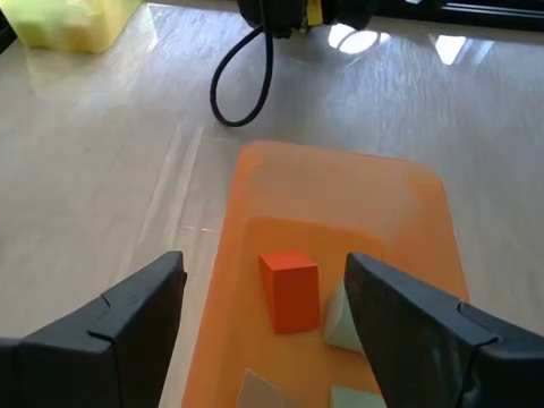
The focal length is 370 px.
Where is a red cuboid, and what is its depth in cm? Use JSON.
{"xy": [291, 290], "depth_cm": 22.5}
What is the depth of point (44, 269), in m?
0.256
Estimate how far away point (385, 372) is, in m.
0.083
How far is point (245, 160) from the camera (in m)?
0.238
